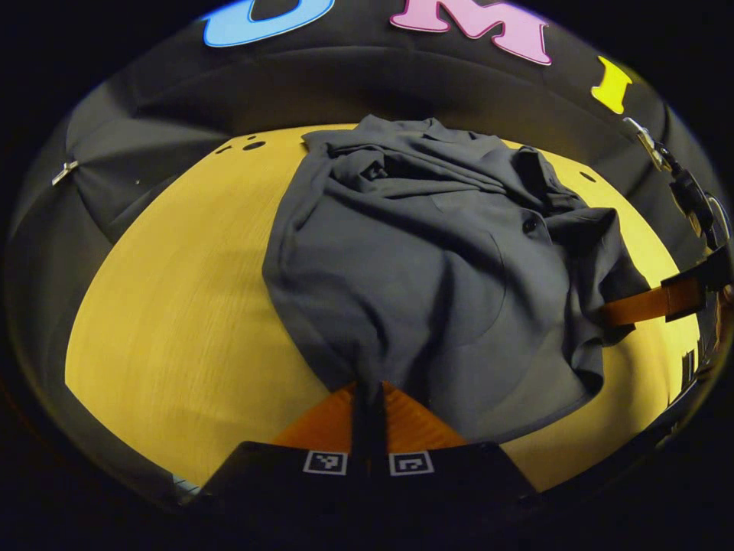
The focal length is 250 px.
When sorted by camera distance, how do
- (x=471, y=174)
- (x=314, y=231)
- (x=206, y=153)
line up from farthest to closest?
(x=206, y=153) → (x=471, y=174) → (x=314, y=231)

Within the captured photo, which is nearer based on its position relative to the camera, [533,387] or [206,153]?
[533,387]

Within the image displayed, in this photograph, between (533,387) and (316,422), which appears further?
(533,387)

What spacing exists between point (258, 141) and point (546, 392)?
0.658 meters

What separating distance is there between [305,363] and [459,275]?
12.7 centimetres

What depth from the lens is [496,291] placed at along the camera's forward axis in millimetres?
163

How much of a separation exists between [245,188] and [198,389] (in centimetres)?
28.5

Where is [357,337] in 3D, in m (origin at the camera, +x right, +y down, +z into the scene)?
(-0.006, 0.044, 0.149)

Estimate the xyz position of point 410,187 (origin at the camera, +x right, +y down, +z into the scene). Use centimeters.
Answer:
(4.5, -10.4, 23.6)

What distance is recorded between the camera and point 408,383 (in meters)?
0.132

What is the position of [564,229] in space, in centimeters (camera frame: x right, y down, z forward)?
(20.5, -5.6, 19.0)

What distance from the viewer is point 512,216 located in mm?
214

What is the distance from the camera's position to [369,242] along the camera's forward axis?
202 mm

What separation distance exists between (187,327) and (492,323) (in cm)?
23.1

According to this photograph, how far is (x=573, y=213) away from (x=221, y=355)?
0.362 metres

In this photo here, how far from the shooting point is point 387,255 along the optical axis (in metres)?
0.192

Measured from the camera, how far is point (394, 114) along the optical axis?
0.455 m

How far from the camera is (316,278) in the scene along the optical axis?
6.97 inches

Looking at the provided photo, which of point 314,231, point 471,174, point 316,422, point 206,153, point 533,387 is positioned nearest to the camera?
point 316,422

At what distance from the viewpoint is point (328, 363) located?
140mm

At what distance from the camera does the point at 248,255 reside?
207 mm

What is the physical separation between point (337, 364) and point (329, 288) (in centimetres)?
6.0

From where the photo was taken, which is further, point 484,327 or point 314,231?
point 314,231
